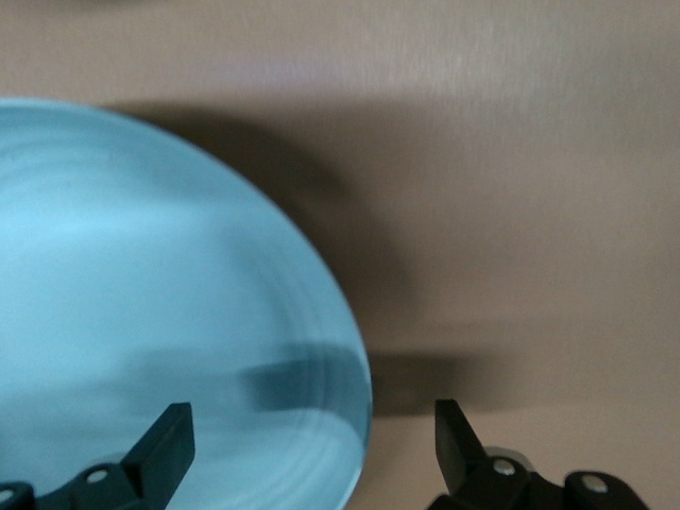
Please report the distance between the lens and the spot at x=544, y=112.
13.0 cm
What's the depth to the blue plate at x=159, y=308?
15.7 cm
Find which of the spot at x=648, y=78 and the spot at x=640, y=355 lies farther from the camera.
the spot at x=640, y=355
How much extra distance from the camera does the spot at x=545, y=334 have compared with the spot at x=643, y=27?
3.3 cm
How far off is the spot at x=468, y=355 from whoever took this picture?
15.9 cm
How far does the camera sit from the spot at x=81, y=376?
16.9 cm
